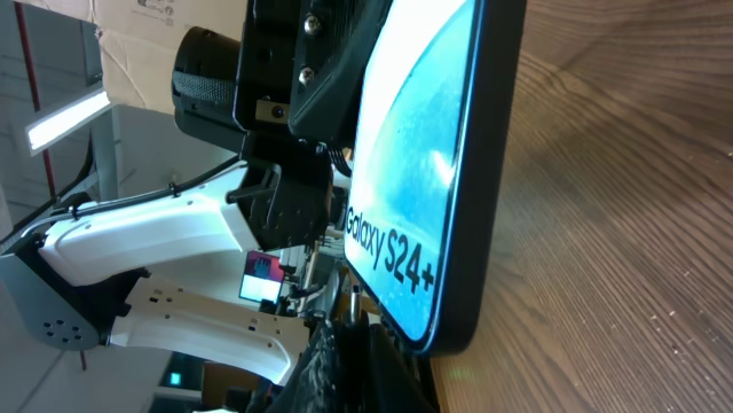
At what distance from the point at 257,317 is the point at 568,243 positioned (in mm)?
323

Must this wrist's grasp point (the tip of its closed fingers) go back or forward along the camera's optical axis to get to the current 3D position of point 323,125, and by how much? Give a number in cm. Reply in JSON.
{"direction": "forward", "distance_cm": 5.8}

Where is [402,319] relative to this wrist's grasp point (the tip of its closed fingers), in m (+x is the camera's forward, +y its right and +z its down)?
(-0.027, 0.007, -0.014)

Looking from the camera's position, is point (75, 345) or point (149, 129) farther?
point (149, 129)

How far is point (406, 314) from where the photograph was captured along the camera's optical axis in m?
0.066

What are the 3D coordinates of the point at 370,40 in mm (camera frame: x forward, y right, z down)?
(113, 2, -50)

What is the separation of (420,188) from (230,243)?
10.37 inches

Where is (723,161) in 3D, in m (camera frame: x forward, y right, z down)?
(0.193, 0.188, -0.023)

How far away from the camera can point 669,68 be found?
23.4 cm

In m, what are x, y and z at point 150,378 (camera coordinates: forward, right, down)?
(4.682, -2.703, 2.199)

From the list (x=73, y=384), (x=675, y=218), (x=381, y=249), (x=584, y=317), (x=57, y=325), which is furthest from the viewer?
(x=73, y=384)

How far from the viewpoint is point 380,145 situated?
9.4cm

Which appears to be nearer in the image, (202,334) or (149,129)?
(202,334)

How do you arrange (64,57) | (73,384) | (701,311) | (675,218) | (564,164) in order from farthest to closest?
(73,384) > (64,57) > (564,164) > (675,218) > (701,311)

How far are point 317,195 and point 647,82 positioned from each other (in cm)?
23.7

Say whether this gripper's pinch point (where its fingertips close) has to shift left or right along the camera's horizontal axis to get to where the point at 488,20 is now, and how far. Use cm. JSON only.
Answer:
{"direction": "right", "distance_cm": 1.8}

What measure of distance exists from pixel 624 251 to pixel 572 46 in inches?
7.82

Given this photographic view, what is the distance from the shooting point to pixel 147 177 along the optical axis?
4677 millimetres

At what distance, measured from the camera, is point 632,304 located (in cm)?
22.5

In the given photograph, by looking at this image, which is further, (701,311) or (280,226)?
(280,226)

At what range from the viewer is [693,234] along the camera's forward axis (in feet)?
0.655

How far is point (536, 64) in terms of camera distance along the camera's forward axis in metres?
0.383

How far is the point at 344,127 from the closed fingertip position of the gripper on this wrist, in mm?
89

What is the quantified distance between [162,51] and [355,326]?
92.7 cm

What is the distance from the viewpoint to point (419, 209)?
0.217 ft

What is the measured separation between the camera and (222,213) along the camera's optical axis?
281mm

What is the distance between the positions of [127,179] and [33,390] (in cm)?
250.5
